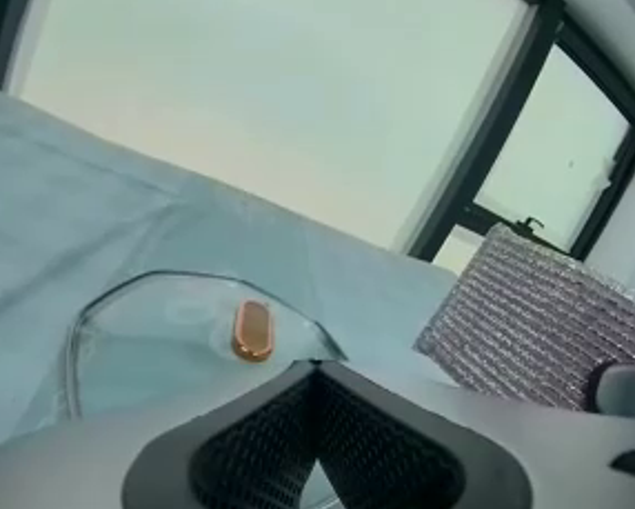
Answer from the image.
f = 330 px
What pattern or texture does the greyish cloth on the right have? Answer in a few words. Ribbed, with parallel stripes
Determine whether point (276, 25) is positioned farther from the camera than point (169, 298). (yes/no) yes
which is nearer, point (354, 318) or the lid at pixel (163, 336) the lid at pixel (163, 336)
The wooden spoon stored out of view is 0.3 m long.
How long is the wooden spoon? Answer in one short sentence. The wooden spoon is 0.3 m long.
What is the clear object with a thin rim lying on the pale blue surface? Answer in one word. Lid
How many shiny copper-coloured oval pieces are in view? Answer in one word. One
